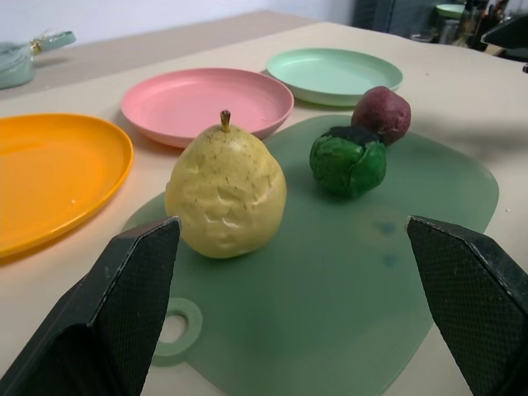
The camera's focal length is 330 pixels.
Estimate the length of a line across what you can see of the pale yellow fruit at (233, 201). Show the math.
Actual size ~ 7.2 cm
Endpoints: (183, 151), (270, 238)
Apparent size = sqrt((270 - 183)**2 + (238 - 151)**2) = 123 px
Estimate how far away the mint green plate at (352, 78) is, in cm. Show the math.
Actual size ~ 18.6 cm
Endpoints: (267, 70), (400, 83)
Apparent size = sqrt((400 - 267)**2 + (83 - 70)**2) = 134 px
Depth = focal length * actual size / apparent size = 330 * 18.6 / 134 = 45.8 cm
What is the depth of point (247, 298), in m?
0.197
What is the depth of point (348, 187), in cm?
25.0
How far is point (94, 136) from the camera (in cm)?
32.7
